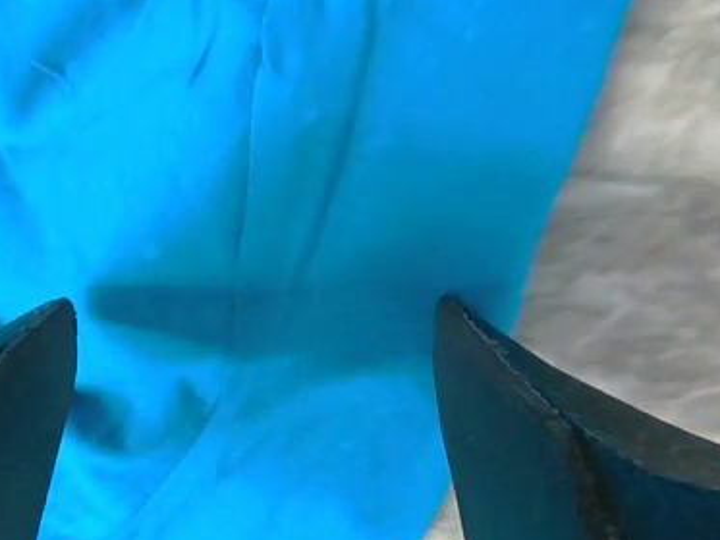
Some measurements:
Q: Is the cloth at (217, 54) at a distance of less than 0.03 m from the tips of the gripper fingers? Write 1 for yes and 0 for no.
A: 0
